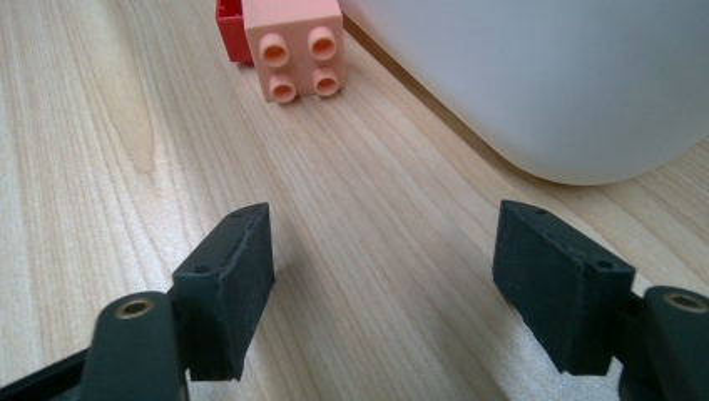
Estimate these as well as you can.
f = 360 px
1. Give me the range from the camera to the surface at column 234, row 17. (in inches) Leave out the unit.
5.2
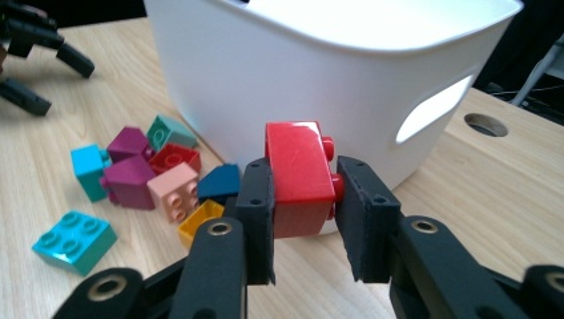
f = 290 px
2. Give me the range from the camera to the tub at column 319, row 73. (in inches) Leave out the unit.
5.0
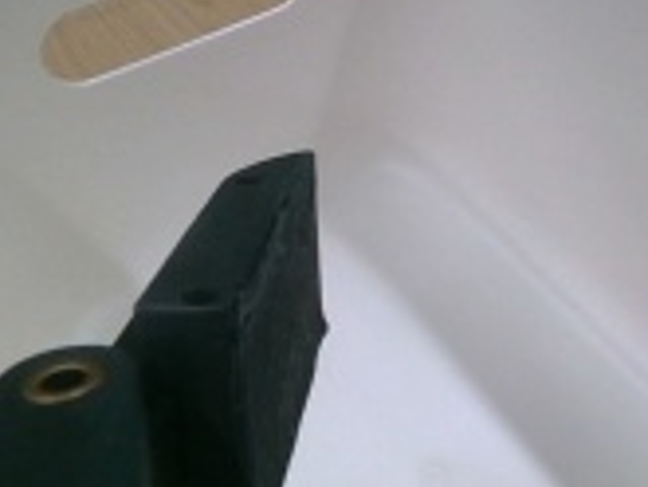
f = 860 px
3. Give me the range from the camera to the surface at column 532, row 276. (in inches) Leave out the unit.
11.9
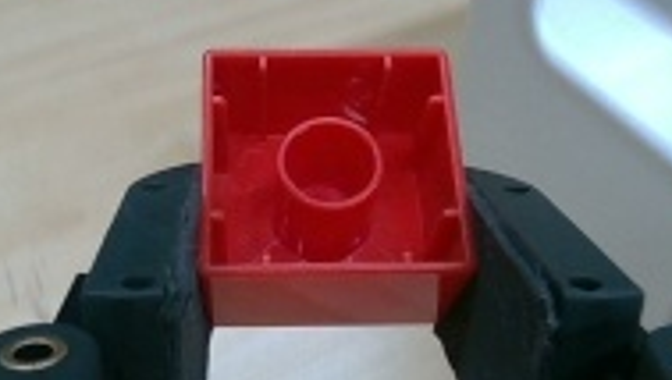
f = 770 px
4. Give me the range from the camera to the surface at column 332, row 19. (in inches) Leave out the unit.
14.3
